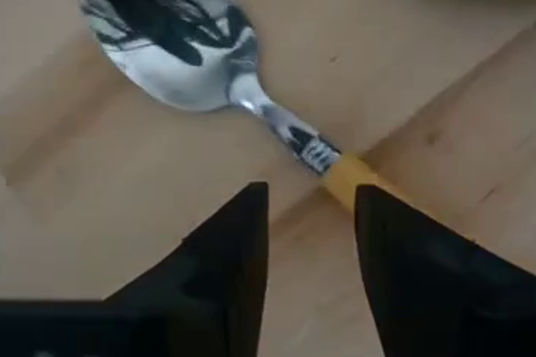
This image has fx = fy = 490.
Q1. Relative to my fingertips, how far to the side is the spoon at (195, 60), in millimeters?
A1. 37 millimeters left

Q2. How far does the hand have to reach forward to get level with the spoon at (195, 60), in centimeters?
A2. around 6.5 centimeters

